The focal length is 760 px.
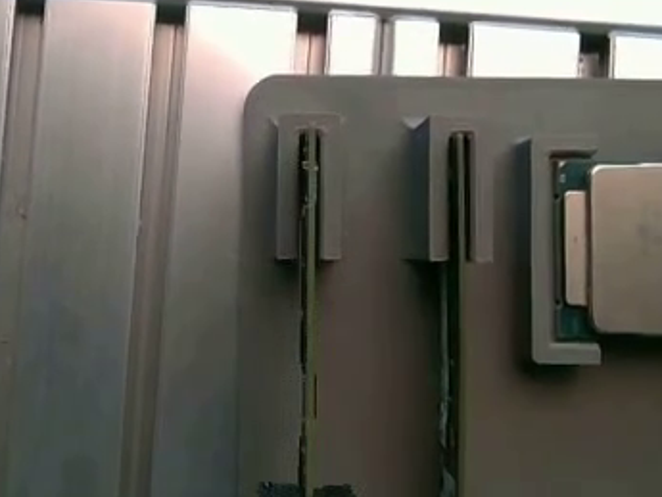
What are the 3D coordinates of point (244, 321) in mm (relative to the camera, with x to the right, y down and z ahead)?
(-24, 20, 204)

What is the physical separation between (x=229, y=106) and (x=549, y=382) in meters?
0.11

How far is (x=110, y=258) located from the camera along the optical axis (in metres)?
0.20

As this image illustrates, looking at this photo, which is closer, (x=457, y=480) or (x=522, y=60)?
(x=457, y=480)

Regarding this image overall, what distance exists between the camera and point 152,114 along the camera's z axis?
0.21 m

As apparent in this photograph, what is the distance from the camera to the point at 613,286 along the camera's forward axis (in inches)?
7.64

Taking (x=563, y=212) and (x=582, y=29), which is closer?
(x=563, y=212)

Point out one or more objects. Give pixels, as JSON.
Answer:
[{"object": "ram", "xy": [307, 321]}]

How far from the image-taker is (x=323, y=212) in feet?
0.59

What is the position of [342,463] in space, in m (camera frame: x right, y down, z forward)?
(0.003, 0.056, 0.202)

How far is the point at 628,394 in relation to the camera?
0.21 meters

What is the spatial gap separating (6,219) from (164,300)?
50 millimetres

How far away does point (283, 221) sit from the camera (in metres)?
0.18

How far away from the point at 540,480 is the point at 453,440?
3.4 cm

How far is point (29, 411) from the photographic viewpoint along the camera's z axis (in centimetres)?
20.3

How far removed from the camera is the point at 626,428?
20.9cm

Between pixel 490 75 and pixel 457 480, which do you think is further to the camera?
pixel 490 75
